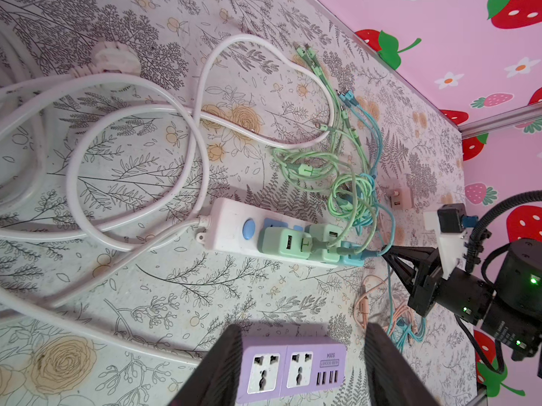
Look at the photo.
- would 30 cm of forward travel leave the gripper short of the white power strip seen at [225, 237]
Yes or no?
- No.
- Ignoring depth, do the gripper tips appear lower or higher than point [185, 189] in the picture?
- Lower.
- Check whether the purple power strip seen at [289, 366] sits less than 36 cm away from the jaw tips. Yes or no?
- Yes.
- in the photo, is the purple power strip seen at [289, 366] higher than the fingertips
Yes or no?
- No.
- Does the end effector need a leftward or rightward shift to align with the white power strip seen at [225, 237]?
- Left.
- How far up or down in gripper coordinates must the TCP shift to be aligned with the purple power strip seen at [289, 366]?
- 19.9 cm down.
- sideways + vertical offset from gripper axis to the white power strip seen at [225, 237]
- 8.1 cm left; 6.3 cm down.
